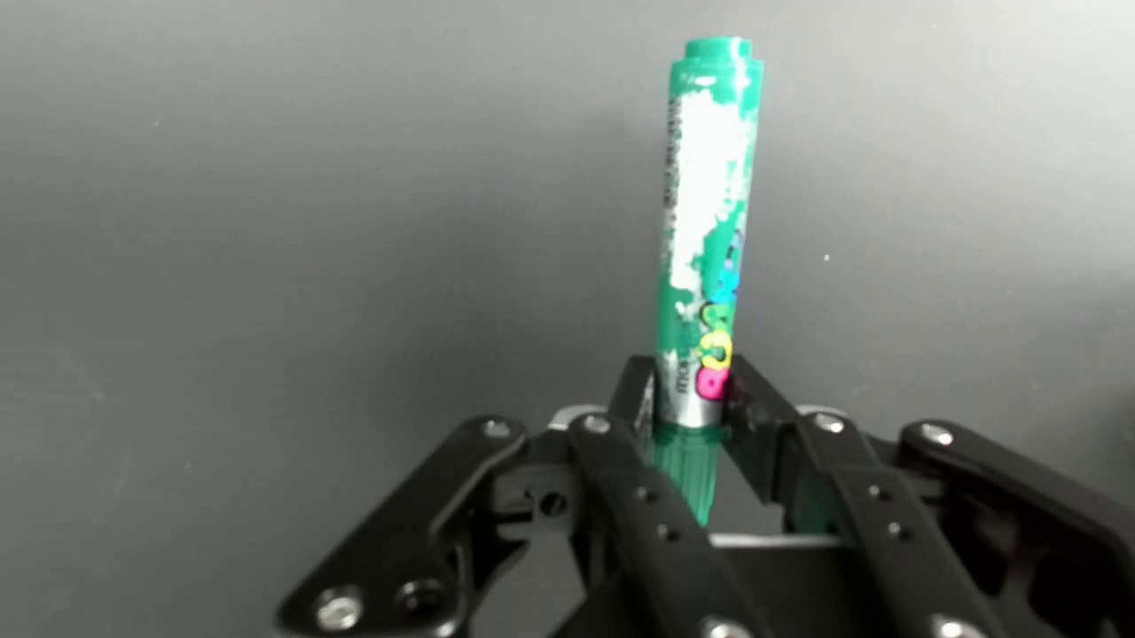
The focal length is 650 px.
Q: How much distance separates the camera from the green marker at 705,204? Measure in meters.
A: 0.139 m
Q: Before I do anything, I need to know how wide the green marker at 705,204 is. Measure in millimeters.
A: 17 mm
